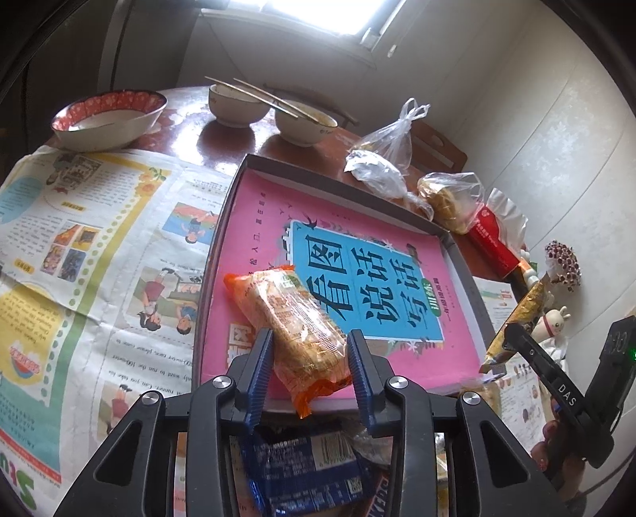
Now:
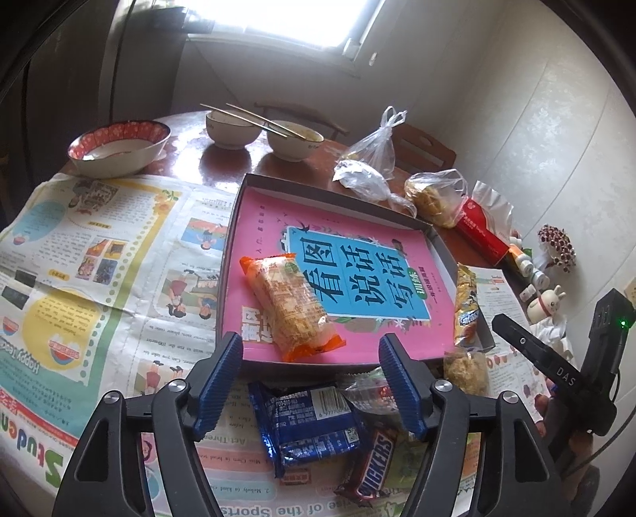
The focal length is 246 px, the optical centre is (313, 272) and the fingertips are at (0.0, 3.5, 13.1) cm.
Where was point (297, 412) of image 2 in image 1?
[294, 462]
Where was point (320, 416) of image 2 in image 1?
[320, 466]
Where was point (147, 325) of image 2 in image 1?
[114, 338]
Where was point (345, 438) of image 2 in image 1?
[347, 488]
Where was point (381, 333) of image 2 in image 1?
[392, 358]
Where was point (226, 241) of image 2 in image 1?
[215, 234]
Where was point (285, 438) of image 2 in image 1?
[277, 491]
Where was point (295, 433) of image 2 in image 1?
[289, 485]
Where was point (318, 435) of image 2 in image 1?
[316, 486]
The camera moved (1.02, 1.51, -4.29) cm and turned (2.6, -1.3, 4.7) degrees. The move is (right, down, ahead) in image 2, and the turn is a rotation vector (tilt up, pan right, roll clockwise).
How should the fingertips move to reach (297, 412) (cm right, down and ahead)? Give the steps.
Same point in image 1: (294, 462)
Lens distortion: too large to triangulate
Depth by eye: about 13.9 cm
Right of the camera: about -1.0 cm
Down from the camera: about 8.9 cm
Offset = (right, down, depth) - fingertips = (-1.0, 8.9, 13.9) - (0.0, 3.5, 13.1) = (-1.0, 5.4, 0.8) cm
Between the fingers? no
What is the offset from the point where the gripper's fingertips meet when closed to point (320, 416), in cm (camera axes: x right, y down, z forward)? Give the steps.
Same point in image 1: (320, 466)
Lens distortion: too large to triangulate
Depth by eye: about 14.0 cm
Right of the camera: about 0.5 cm
Down from the camera: about 9.3 cm
Offset = (right, down, depth) - fingertips = (0.5, 9.3, 14.0) - (0.0, 3.5, 13.1) = (0.5, 5.8, 0.9) cm
Between the fingers? no
